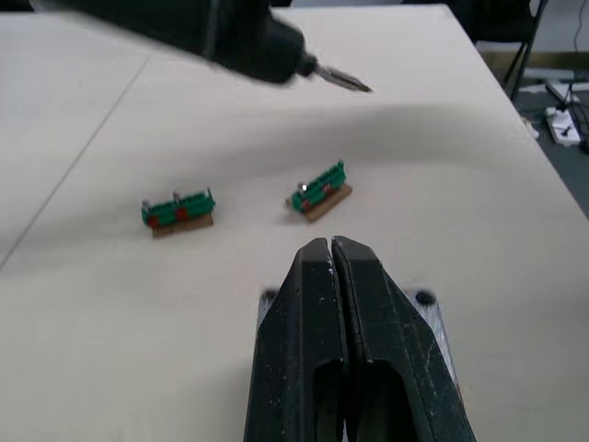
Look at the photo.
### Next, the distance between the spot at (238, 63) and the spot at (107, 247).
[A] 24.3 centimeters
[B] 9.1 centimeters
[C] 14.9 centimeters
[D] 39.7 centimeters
C

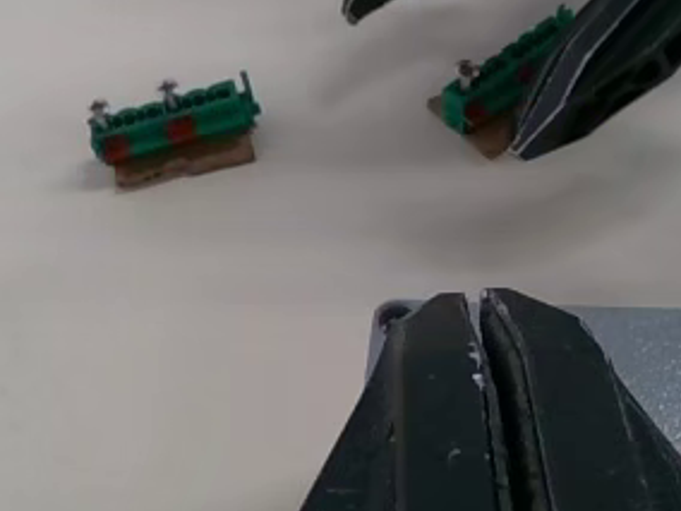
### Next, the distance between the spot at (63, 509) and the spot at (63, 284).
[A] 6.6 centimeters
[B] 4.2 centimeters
A

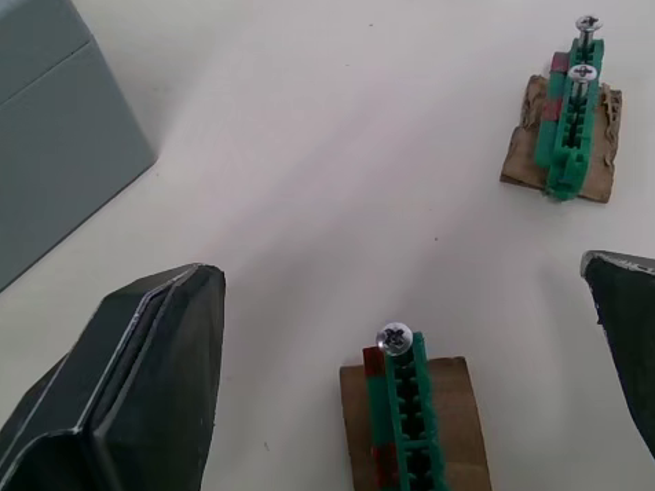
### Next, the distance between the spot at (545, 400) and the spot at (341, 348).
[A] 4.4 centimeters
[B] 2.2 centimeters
A

